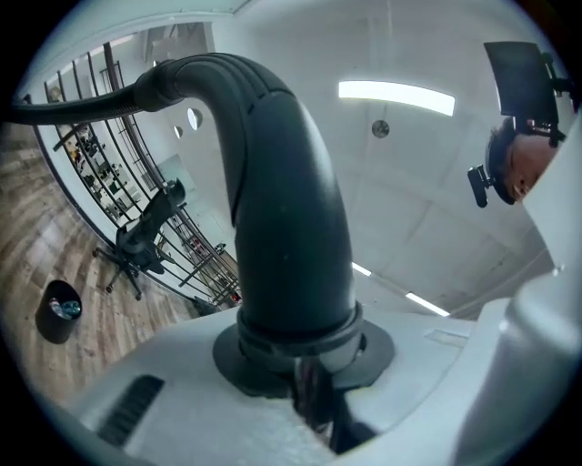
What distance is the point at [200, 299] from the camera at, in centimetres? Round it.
Roughly 215 cm from the viewpoint.
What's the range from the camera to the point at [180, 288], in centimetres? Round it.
It's 196 cm away.
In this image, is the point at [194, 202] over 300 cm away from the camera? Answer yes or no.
Yes
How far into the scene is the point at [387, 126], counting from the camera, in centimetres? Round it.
It's about 109 cm away.
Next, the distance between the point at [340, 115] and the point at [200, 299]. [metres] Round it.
Roughly 4.13 m.
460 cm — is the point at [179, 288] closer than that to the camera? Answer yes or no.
Yes
